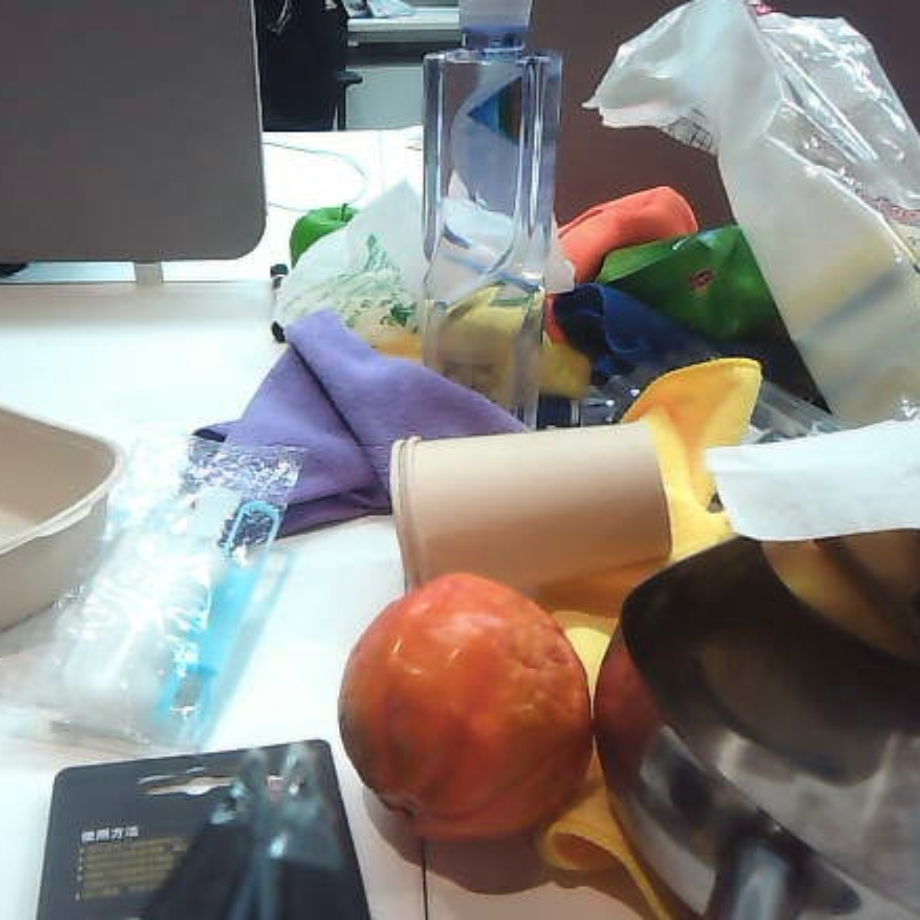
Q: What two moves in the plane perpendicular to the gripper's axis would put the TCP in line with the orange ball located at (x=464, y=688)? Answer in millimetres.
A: right by 33mm; down by 109mm
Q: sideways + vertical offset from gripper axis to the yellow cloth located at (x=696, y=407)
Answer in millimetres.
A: right by 151mm; down by 122mm
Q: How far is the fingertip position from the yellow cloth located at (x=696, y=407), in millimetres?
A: about 367mm
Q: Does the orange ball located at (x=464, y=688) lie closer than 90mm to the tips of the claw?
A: no
